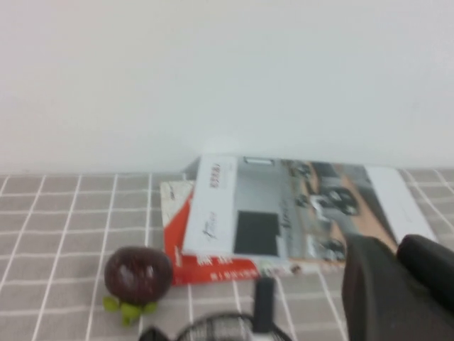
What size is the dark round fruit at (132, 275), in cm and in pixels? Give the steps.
Real span ≈ 6.7 cm
Endpoints: (104, 275), (172, 275)
Apparent span = 172 - 104 = 68 px
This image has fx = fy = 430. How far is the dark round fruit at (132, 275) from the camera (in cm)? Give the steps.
Depth = focal length · real span / apparent span = 430 · 6.7 / 68 = 42.4 cm
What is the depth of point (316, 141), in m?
0.62
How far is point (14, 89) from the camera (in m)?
0.54
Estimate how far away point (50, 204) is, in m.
0.58
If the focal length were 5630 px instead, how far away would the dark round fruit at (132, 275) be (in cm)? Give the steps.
Depth = focal length · real span / apparent span = 5630 · 6.7 / 68 = 554.7 cm
